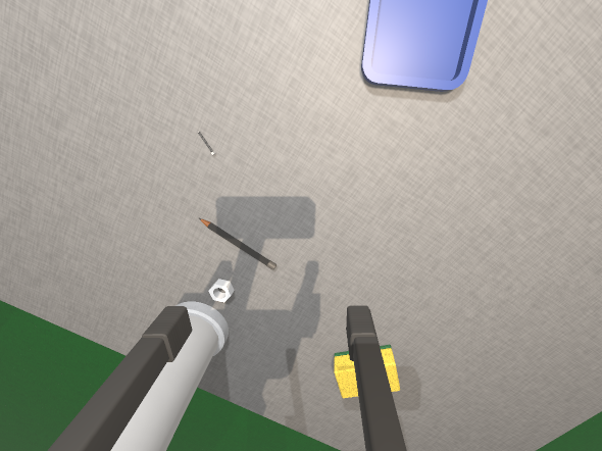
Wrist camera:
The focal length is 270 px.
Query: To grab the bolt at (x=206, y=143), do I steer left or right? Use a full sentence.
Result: Aligning the TCP with the bolt at (x=206, y=143) requires a shift to the left.
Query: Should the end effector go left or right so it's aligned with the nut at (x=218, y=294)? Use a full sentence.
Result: Compared with the jaws, the nut at (x=218, y=294) is off to the left.
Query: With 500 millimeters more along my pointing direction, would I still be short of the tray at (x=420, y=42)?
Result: Nope.
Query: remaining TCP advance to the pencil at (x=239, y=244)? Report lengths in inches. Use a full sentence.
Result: Measured along the approach axis, the fingertips are short of the pencil at (x=239, y=244) by 8.2 inches.
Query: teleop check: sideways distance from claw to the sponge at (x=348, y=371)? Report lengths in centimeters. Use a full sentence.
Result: The left/right displacement of the sponge at (x=348, y=371) relative to the tool tip is 6.0 centimeters to the right.
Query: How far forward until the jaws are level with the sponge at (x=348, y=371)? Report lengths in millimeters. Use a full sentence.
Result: The approach depth from the fingertips to the sponge at (x=348, y=371) is about 173 millimeters.
